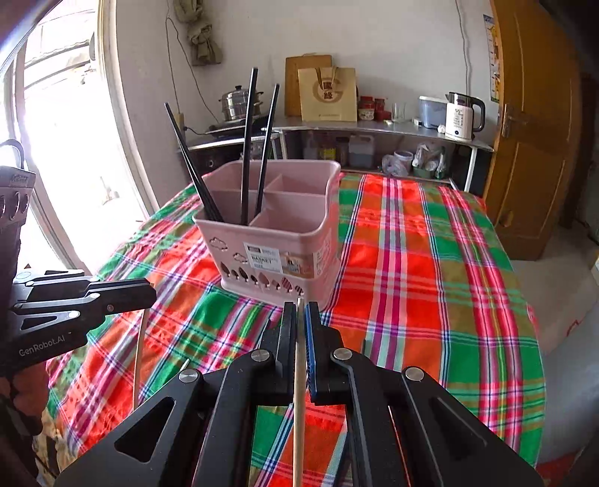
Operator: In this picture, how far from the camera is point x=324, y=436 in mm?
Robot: around 151 mm
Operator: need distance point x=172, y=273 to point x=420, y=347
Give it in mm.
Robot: around 353 mm
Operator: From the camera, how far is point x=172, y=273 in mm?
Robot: around 324 mm
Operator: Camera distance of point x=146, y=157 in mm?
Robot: around 1082 mm
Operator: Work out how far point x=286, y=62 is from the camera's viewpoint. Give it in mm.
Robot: around 1137 mm
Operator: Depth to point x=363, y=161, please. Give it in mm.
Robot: around 1336 mm
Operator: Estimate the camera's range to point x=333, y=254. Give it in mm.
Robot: around 270 mm
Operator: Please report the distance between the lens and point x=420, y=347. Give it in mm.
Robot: around 199 mm
